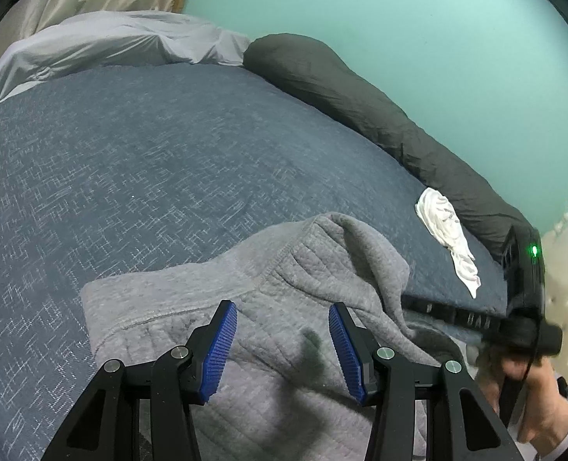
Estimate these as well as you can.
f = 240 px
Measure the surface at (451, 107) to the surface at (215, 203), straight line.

approx 119.9 centimeters

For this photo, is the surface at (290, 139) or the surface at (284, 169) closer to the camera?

The surface at (284, 169) is nearer the lens.

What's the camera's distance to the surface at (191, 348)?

Depth: 7.6 centimeters.

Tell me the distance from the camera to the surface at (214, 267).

Its depth is about 16.9 centimeters.

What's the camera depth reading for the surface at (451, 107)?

Approximately 83.5 centimeters.

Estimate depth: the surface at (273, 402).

I'd estimate 11.4 centimeters.

